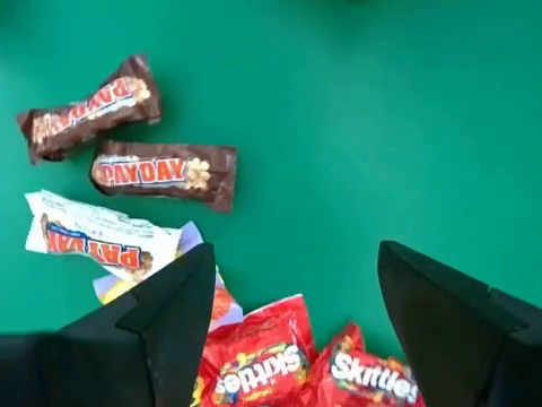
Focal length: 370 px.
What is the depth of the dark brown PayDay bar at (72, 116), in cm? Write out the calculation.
Physical size: about 8.8 cm
Opposite edges: (24, 136), (155, 84)
Size in the image = sqrt((155 - 24)^2 + (136 - 84)^2) = 141 px
Depth = focal length * physical size / size in the image = 370 * 8.8 / 141 = 23.1 cm
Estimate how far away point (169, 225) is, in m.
0.245
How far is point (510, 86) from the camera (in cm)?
23.0
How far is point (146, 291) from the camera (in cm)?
7.4
